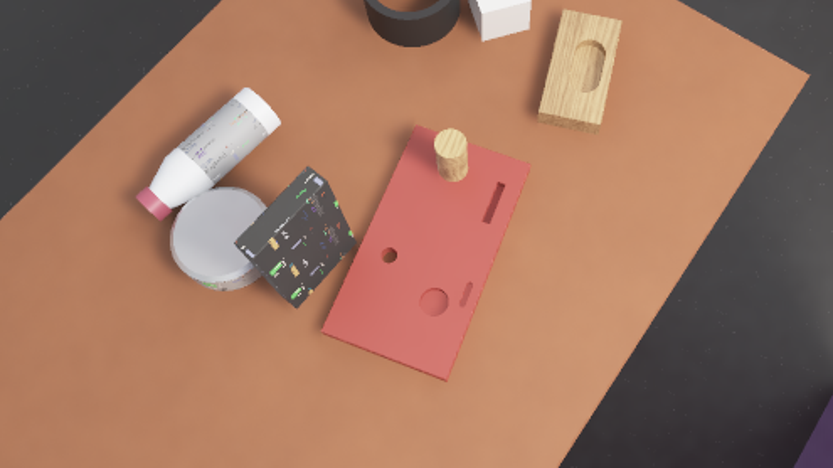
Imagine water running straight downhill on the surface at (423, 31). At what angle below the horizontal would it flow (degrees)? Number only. 90
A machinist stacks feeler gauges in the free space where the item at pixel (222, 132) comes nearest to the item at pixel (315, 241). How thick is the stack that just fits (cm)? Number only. 10.7
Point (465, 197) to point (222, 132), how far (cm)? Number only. 21.8
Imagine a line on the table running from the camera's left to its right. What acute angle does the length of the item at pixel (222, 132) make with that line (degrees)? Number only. 47
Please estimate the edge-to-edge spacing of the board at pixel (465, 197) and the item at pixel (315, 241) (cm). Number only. 0.7
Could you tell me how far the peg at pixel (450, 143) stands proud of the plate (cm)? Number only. 5.2
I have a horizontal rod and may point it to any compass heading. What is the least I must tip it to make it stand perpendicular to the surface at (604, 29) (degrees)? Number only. 90
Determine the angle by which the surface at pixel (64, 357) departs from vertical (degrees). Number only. 90
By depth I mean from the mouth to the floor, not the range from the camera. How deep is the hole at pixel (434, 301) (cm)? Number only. 0.8
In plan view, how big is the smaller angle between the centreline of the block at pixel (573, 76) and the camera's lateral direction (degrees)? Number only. 75
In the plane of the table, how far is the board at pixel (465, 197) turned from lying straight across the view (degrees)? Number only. 67
